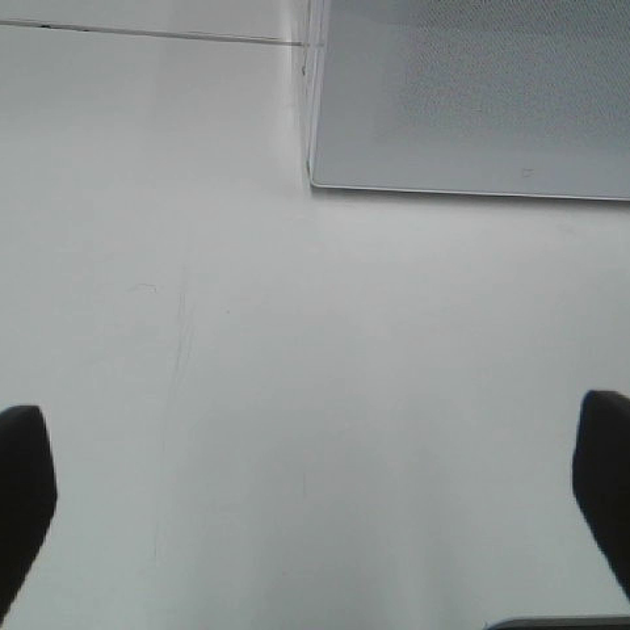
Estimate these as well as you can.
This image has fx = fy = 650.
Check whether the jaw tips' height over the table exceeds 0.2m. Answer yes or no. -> Yes
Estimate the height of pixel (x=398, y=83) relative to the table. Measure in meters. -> It's 0.111m up.
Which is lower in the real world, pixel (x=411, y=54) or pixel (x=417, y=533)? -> Pixel (x=417, y=533) is lower.
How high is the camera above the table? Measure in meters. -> The camera is at 0.369m.
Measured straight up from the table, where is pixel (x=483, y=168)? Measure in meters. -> It's 0.037m up.
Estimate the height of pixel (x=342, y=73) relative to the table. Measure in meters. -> Its height is 0.120m.
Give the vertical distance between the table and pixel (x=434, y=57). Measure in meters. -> Its height is 0.132m.
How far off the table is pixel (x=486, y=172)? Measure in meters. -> Its height is 0.034m.
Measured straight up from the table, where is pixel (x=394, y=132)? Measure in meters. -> Its height is 0.069m.
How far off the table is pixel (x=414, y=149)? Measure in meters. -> It's 0.054m up.
